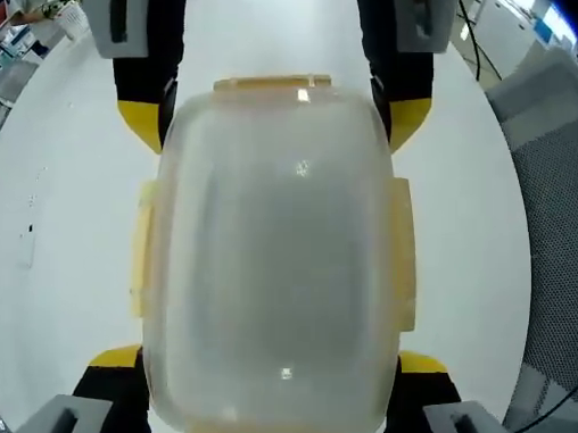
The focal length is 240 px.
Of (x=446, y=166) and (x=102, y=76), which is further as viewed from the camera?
(x=102, y=76)

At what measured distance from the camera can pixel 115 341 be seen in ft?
0.47

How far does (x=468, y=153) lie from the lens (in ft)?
0.59

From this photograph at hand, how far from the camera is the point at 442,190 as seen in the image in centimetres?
17.0

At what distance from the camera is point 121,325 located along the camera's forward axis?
14.8cm

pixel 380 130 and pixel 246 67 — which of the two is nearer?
pixel 380 130

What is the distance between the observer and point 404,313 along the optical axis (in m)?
0.08

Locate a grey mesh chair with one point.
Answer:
[570,243]

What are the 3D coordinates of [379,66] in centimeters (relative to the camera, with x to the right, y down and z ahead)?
(3.4, -5.7, 7.3)

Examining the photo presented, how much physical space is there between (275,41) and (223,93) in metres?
0.18

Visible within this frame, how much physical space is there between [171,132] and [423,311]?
195mm

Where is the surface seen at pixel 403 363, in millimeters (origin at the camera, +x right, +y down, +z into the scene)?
(49, 58, 78)

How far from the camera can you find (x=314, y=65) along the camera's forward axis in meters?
0.21

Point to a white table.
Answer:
(48,221)

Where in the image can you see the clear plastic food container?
(274, 255)

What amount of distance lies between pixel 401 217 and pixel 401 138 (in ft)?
0.13

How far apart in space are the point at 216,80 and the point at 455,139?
241 millimetres

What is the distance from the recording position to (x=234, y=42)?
23.0 cm

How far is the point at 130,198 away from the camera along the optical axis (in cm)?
17.8
